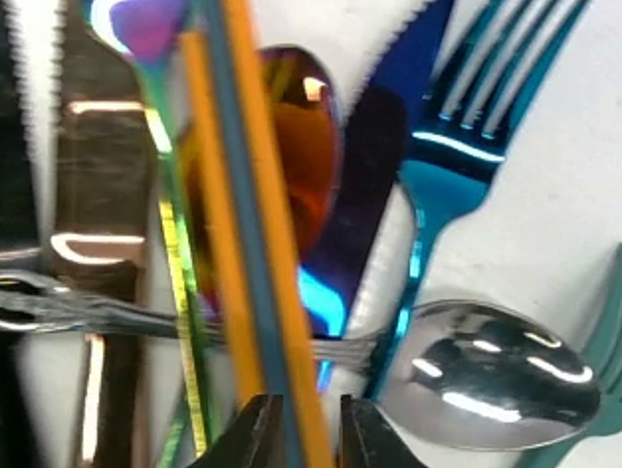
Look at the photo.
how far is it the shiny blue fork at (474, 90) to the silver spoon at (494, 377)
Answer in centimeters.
6.4 centimeters.
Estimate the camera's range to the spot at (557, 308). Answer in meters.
0.192 meters.
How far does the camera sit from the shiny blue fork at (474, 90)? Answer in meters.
0.176 meters.
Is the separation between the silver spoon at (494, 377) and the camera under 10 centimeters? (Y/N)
N.
